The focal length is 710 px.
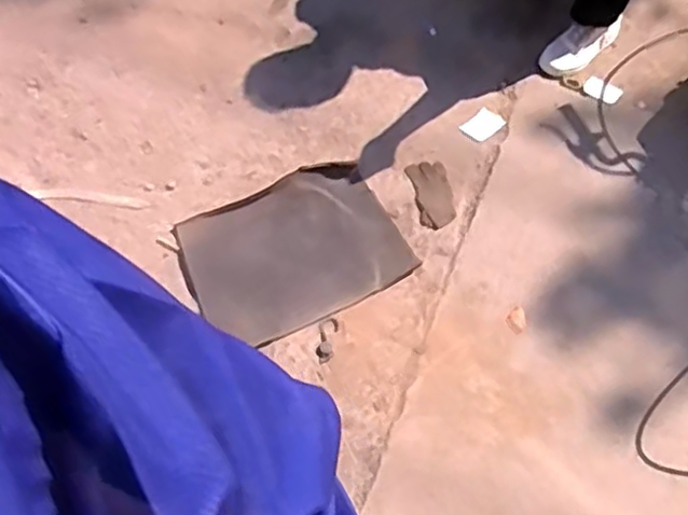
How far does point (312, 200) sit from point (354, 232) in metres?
0.125

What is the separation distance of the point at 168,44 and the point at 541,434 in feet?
4.340

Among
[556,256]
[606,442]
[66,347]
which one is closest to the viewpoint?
[66,347]

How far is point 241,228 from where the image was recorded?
5.373 ft

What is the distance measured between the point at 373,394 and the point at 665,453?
0.627 meters

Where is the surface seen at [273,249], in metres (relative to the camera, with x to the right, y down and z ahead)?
(-0.157, -0.015, 1.618)

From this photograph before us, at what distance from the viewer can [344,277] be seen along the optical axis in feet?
5.176

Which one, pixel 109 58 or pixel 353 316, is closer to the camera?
pixel 353 316

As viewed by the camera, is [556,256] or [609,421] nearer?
[609,421]

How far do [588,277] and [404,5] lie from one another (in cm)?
87.4

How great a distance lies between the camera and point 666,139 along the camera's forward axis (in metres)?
1.747

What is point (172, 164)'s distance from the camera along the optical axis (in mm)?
1725

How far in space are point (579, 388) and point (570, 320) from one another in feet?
0.498

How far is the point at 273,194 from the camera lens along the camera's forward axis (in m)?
1.670

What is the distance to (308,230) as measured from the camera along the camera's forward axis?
1630 mm

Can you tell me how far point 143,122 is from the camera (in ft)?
5.762

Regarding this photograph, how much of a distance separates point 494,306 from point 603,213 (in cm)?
36.7

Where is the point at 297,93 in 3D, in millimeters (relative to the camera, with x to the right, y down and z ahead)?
(-115, -408, 1830)

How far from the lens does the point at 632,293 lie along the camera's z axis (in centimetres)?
156.2

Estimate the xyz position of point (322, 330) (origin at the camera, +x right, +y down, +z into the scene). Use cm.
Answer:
(-4.4, 15.9, 152.7)

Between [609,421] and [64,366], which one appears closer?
[64,366]

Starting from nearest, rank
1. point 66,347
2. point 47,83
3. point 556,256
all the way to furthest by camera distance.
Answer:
point 66,347, point 556,256, point 47,83

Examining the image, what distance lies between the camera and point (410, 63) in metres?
1.859
